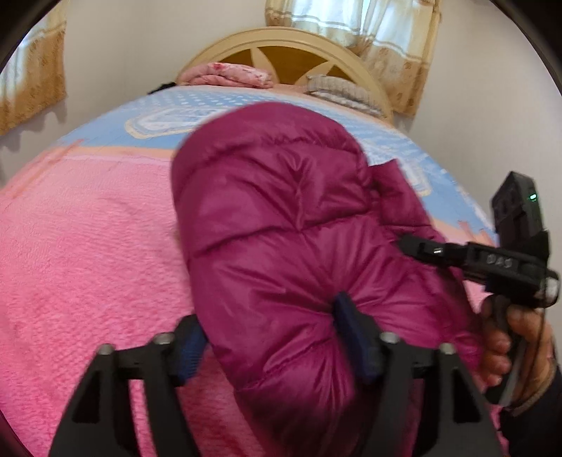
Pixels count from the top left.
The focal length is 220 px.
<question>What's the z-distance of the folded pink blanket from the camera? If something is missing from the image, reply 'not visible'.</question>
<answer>Approx. 95.5 centimeters.</answer>
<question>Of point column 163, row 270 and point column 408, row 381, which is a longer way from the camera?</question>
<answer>Point column 163, row 270.</answer>
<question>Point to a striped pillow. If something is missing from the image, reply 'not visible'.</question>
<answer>column 340, row 88</answer>
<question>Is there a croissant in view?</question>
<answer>No.</answer>
